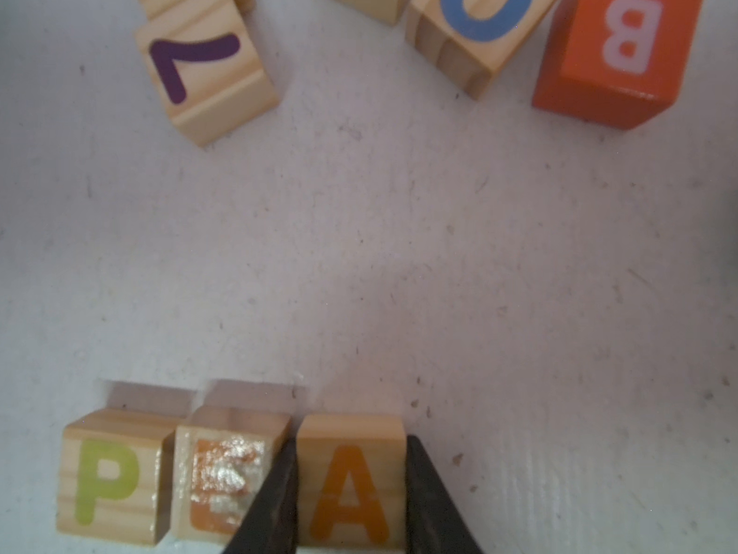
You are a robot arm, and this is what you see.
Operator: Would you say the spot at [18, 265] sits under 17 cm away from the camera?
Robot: Yep.
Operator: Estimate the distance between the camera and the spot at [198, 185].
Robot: About 10.1 cm.
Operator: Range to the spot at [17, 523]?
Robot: About 10.2 cm.
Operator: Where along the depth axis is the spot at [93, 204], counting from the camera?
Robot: About 10.2 cm.
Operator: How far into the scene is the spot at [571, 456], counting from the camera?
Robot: About 9.9 cm.
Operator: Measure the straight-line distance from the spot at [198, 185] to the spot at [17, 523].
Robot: About 12.4 cm.
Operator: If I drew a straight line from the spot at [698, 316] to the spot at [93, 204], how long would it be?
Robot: About 19.5 cm.
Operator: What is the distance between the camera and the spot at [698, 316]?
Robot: About 9.8 cm.
